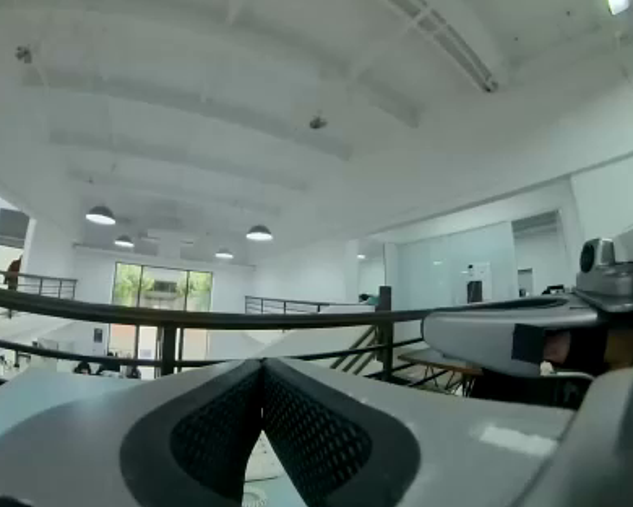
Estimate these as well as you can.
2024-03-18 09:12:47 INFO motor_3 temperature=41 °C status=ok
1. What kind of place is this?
A large, white, high-ceilinged indoor space.
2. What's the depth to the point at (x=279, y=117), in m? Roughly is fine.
3.6 m
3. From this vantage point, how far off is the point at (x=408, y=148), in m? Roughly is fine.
3.9 m
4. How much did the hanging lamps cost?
Can't tell from the photo.
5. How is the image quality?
The image is a bit soft and grainy, with strong wide-angle distortion.
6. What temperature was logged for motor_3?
41 °C
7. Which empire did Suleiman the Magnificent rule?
The Ottoman Empire
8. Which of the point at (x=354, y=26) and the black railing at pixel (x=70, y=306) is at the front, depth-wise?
the black railing at pixel (x=70, y=306)
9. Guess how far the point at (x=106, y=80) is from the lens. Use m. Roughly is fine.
2.2 m
